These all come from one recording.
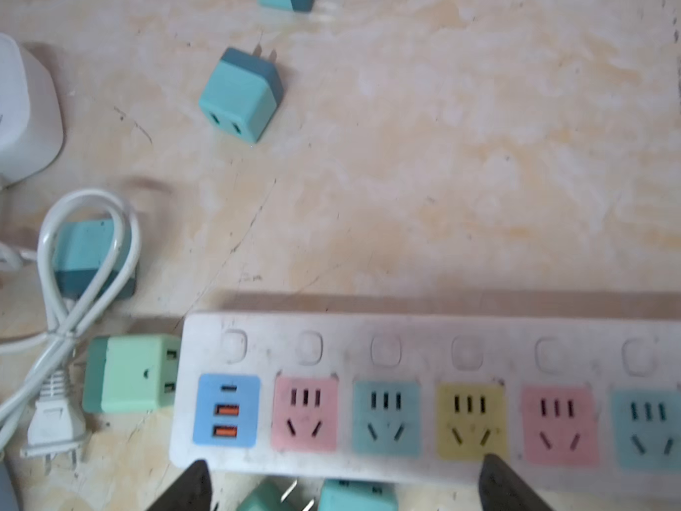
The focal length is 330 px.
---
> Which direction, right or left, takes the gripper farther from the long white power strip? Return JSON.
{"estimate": "left"}
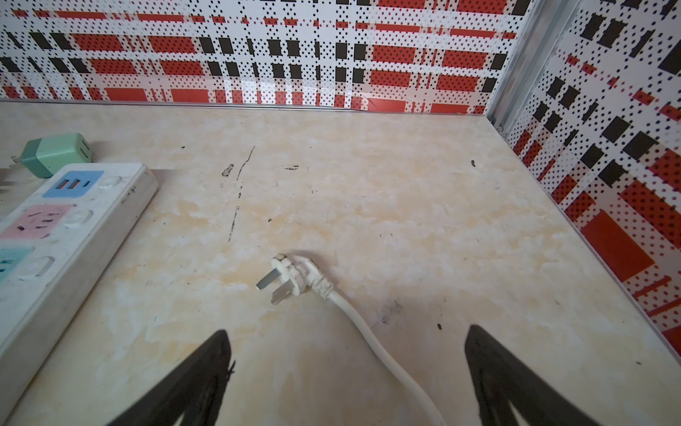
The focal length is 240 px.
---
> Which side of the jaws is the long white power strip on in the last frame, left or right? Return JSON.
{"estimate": "left"}
